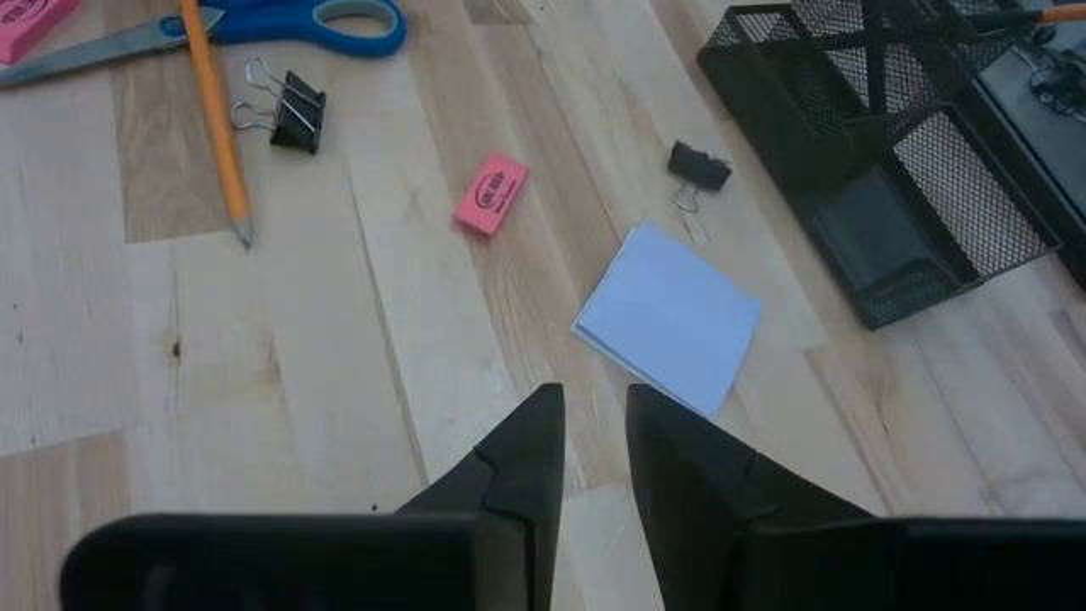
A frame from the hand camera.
- From the camera, which is not to the left of the other, the eraser at pixel (484, 206) or the orange pencil at pixel (231, 177)?
= the eraser
- If the black organizer at pixel (839, 73) were pushed to the left in the image, would it end up nearer the photo's centre?
= yes
- If I put my fingers on the right side of the eraser at pixel (484, 206), from the camera's view, are they between the eraser at pixel (484, 206) and the clip at pixel (299, 111)?
= no
